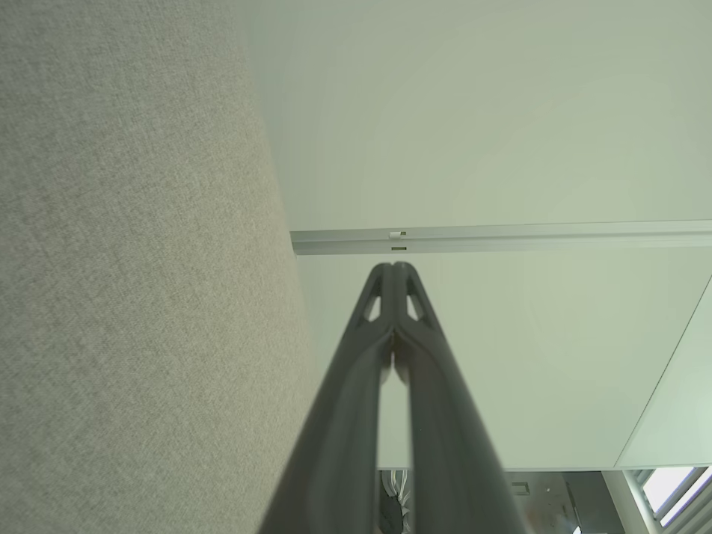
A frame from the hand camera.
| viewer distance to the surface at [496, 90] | 55 cm |
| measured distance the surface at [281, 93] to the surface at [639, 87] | 56 cm |
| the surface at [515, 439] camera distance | 110 cm |
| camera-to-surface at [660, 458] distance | 109 cm |
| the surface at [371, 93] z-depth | 57 cm |
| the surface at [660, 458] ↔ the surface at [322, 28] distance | 153 cm |
